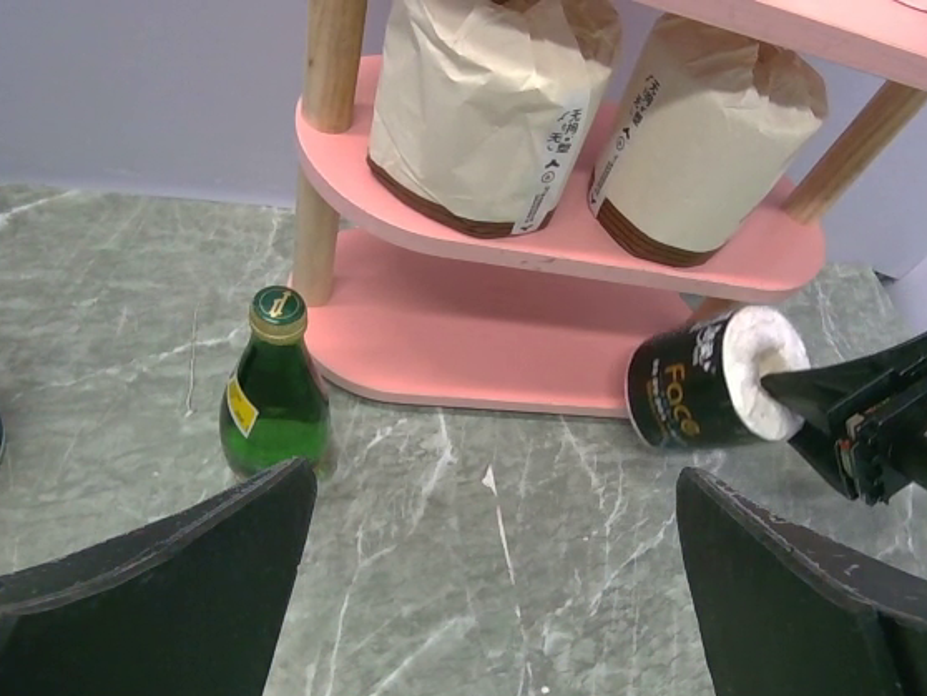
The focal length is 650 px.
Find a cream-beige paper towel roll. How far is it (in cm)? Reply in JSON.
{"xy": [492, 83], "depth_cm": 29.7}
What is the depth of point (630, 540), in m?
0.54
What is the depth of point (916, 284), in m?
0.87
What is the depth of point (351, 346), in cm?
51.7
